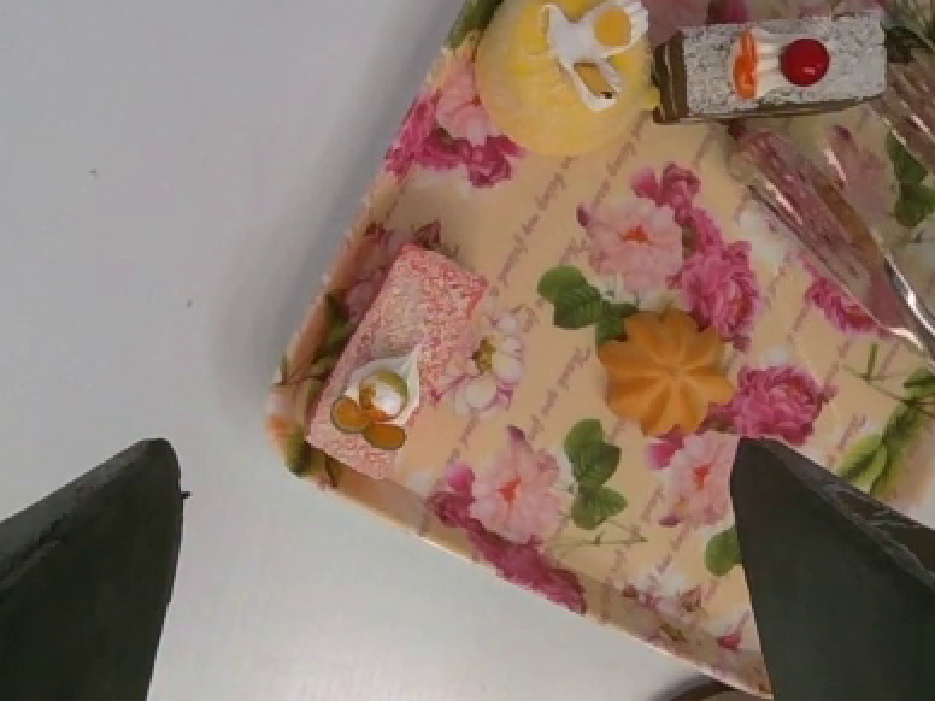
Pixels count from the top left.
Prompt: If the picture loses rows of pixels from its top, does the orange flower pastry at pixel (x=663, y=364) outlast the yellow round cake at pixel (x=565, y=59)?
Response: yes

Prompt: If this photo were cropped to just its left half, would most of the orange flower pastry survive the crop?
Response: no

